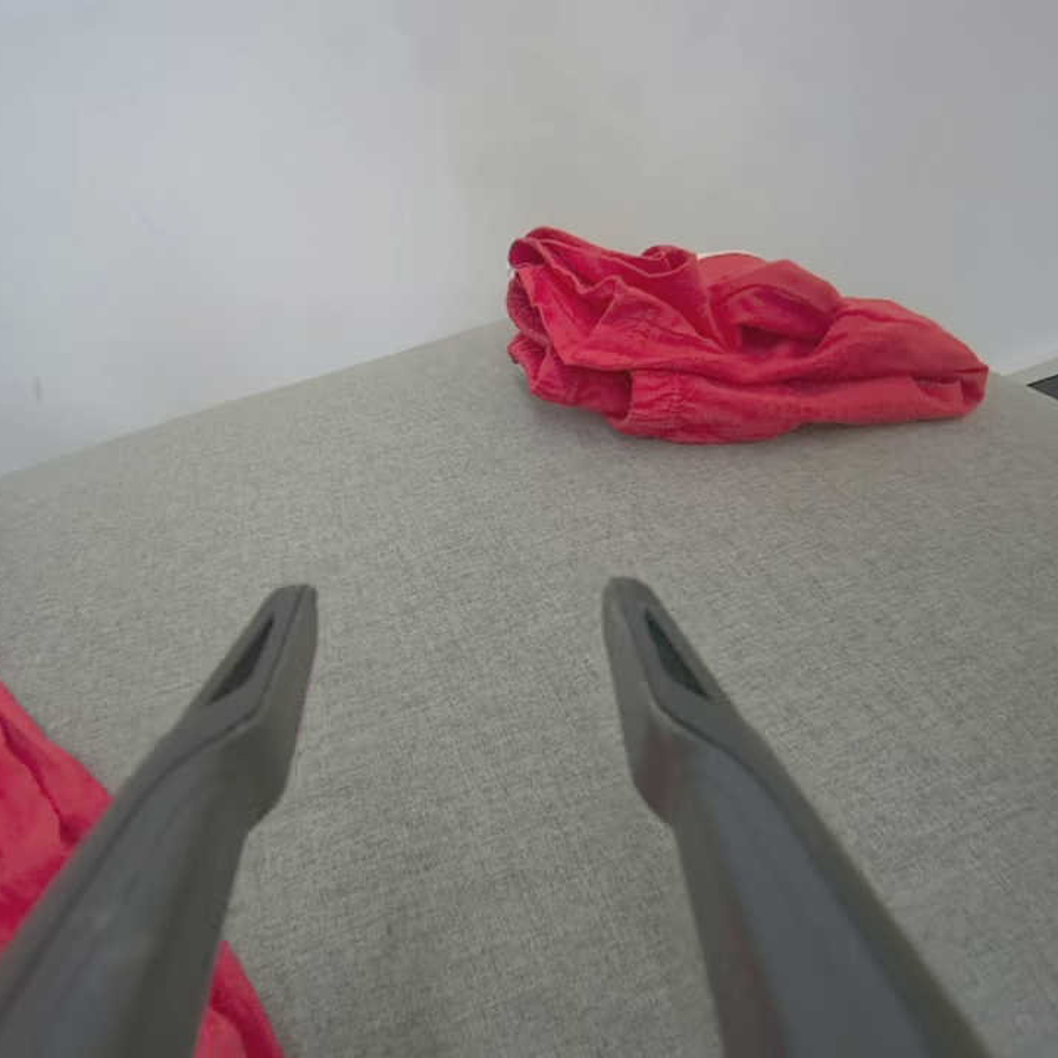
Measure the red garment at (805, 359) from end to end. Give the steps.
True size ≈ 18.9 cm
Endpoints: (513, 321), (984, 383)
Apparent size = √((984 − 513)² + (383 − 321)²) = 475 px
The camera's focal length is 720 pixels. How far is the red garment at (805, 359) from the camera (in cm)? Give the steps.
Distance from the camera = focal length × true size ÷ apparent size = 720 × 18.9 ÷ 475 = 28.6 cm
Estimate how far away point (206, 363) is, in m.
0.557
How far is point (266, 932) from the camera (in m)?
0.161
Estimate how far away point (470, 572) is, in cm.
24.0
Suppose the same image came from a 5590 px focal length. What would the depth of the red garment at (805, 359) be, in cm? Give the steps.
Distance from the camera = focal length × true size ÷ apparent size = 5590 × 18.9 ÷ 475 = 222.4 cm
